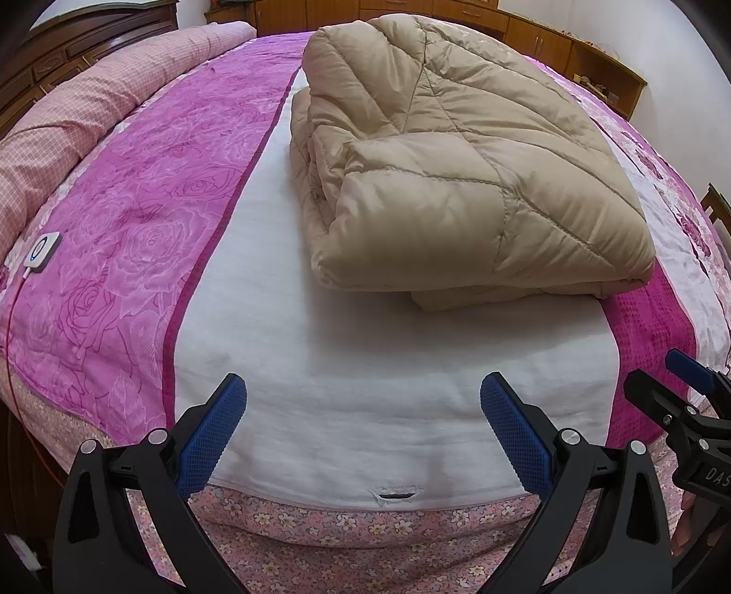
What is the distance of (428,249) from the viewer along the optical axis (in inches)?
3.85

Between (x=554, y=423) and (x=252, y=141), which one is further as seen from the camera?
(x=252, y=141)

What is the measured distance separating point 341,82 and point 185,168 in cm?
22.8

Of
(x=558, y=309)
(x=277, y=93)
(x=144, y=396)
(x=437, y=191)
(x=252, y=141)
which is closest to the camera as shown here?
(x=437, y=191)

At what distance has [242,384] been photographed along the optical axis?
10.7 centimetres

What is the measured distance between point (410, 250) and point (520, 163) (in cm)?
6.5

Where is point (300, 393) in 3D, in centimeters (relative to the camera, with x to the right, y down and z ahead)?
(-3.4, 5.0, 14.0)

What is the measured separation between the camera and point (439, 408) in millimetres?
138

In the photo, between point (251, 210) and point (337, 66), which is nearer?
point (337, 66)

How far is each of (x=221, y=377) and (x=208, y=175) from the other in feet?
0.70

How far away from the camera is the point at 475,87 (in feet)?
0.42

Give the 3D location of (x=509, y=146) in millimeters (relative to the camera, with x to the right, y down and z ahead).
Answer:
(67, -70, 107)

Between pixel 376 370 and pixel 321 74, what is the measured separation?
18.8 centimetres

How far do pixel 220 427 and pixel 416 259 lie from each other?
0.09m

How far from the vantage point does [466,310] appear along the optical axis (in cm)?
16.1

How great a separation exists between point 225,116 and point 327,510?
0.48 meters

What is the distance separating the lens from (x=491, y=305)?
0.530 ft

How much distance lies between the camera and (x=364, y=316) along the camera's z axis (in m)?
0.16

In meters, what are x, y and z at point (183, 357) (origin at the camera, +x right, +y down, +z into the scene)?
(-0.104, 0.035, 0.137)

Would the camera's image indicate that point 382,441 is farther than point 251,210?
No

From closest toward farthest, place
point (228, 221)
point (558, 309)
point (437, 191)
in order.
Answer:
point (437, 191)
point (558, 309)
point (228, 221)

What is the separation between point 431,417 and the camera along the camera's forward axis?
0.14 meters

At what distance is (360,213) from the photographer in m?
0.10
